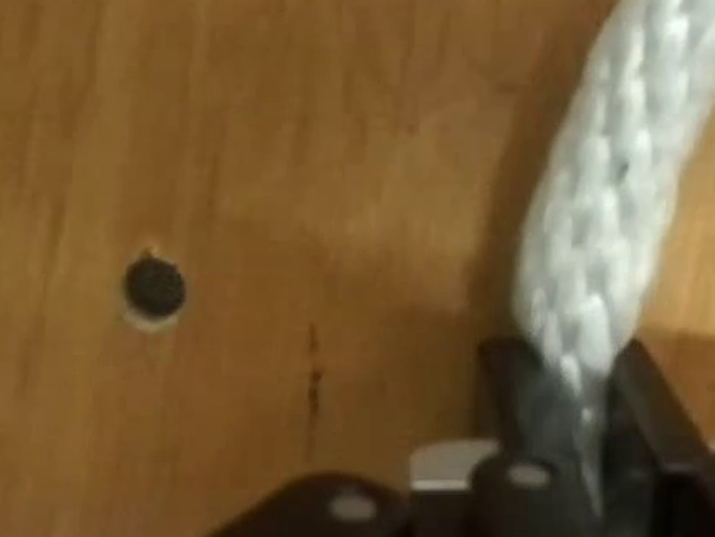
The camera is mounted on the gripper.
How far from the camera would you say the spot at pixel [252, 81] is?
Its depth is about 173 mm.
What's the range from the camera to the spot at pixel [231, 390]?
The camera is 178 mm from the spot at pixel [231, 390].
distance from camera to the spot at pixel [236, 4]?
I'd estimate 172 mm.
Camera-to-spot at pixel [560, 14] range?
I'd estimate 174 mm.
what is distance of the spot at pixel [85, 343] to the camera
Maybe 177 mm.
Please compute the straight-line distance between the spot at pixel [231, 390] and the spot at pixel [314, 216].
Around 28 mm, point to point.
